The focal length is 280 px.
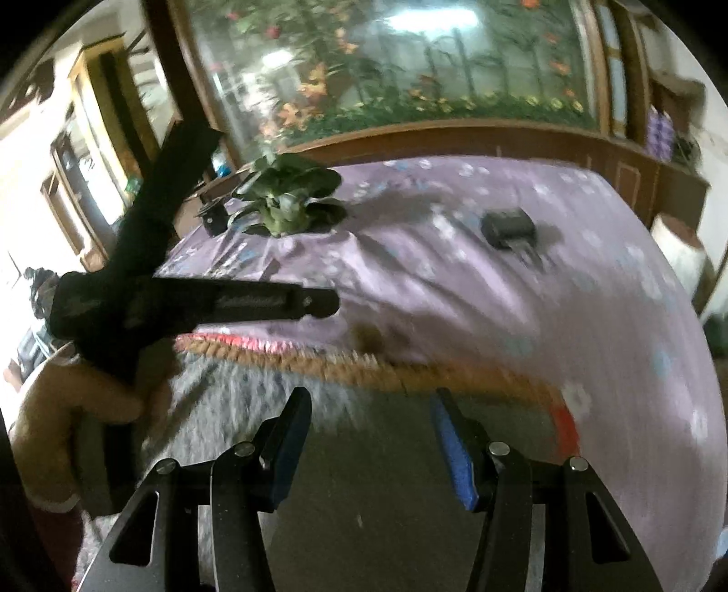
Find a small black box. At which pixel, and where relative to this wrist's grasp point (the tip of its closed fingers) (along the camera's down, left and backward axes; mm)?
[214,219], offset (-240, 298, -332)

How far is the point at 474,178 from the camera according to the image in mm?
375

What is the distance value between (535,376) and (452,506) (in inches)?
3.71

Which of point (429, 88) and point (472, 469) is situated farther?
point (429, 88)

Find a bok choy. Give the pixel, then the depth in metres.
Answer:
[289,201], 0.293 metres

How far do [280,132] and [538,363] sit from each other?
143.6 cm

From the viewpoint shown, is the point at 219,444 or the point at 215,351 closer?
the point at 219,444

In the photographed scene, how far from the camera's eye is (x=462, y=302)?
0.212m

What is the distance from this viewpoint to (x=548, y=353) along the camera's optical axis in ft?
0.527

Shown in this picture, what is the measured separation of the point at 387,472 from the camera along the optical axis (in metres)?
0.137

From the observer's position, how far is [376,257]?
26.9 centimetres

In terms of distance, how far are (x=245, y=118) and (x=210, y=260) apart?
3.969ft

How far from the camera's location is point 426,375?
6.44 inches

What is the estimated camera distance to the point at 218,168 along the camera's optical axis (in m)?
1.221

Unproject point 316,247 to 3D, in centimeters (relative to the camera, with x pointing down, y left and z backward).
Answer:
(-9.0, 5.9, -31.8)

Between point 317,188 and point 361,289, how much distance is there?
6.26 inches

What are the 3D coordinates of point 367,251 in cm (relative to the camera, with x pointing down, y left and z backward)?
(-7.4, -0.1, -27.8)

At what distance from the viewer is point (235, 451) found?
0.238 feet

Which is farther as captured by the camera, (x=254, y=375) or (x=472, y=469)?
(x=254, y=375)
